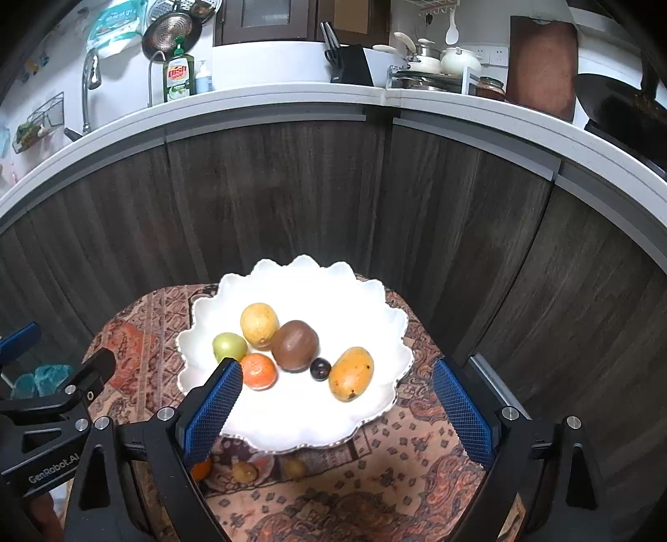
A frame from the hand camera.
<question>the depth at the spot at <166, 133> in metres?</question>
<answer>It's about 0.32 m away.</answer>
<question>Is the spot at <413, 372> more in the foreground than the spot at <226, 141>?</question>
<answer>yep</answer>
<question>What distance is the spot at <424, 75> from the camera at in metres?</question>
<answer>Roughly 0.69 m from the viewpoint.</answer>
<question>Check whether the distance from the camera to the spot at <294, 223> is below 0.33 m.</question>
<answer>nope</answer>
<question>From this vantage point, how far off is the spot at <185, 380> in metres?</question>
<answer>Its depth is about 0.23 m.</answer>
